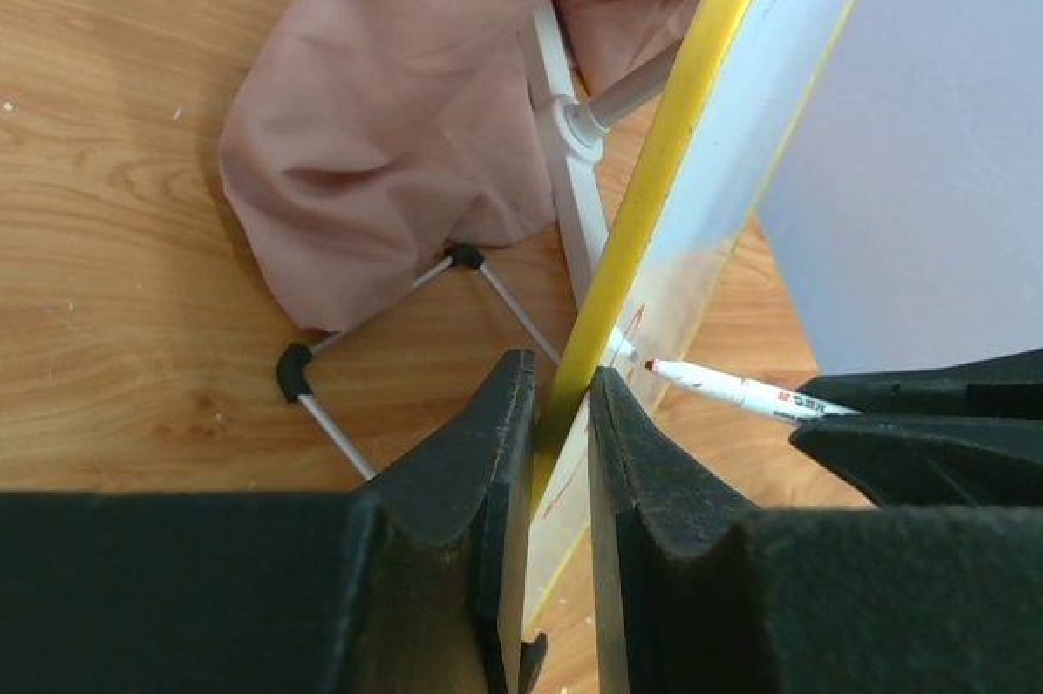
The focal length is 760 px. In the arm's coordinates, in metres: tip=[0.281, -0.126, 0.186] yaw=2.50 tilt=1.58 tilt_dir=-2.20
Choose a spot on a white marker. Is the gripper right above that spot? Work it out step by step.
White marker: pixel (789, 407)
Where the gripper would land: (560, 377)
Gap right in the image ~ 0.097 m
Gap up in the image ~ 0.037 m, ignoring height (the point only appears below the landing spot because of the viewpoint)
Image right, in the arm's axes = (cos(yaw), sin(yaw)) = (cos(2.50), sin(2.50)) = (-0.801, 0.598)
Image up, in the arm's axes = (-sin(yaw), cos(yaw)) = (-0.598, -0.801)
Move = gap right * image right + gap up * image up = 0.097 * (-0.801, 0.598) + 0.037 * (-0.598, -0.801) = (-0.100, 0.028) m
New position = tip + move = (0.281, -0.126) + (-0.100, 0.028) = (0.181, -0.098) m
Distance to move = sqrt((-0.100)**2 + 0.028**2) = 0.104 m
Lined up (within 0.02 m)? 0.104 >= 0.02, so no
